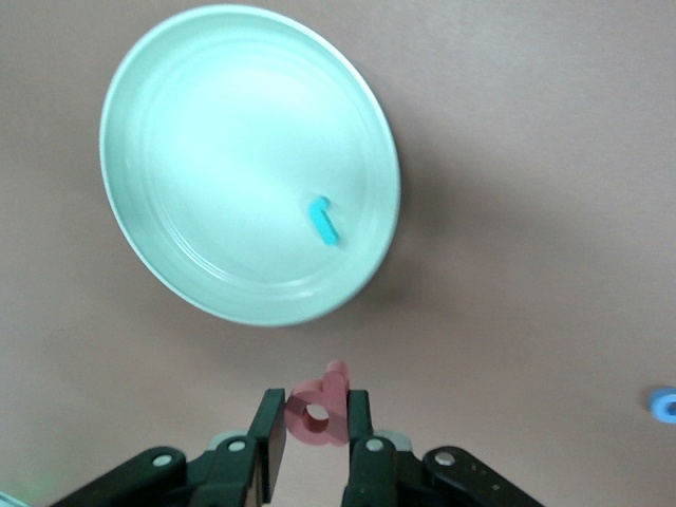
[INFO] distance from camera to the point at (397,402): 326 millimetres
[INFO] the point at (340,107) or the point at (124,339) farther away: the point at (124,339)
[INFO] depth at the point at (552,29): 216 millimetres
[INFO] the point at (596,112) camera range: 226 millimetres
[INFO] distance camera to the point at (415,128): 248 millimetres
